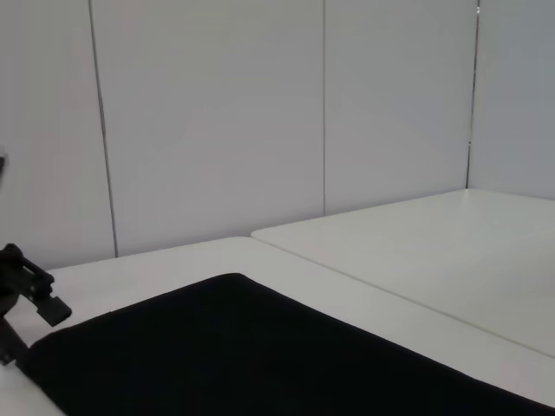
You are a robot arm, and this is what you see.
Tell which is farther away: point (162, 224) or point (479, 133).
I think point (479, 133).

I'm trying to tell which is farther from the camera, point (367, 228) or point (142, 386).
I think point (367, 228).

Point (131, 215) and point (523, 71): which is further from the camera?
Point (523, 71) sits farther back.

Camera distance of point (189, 224)? A rough figure will do.
85cm.

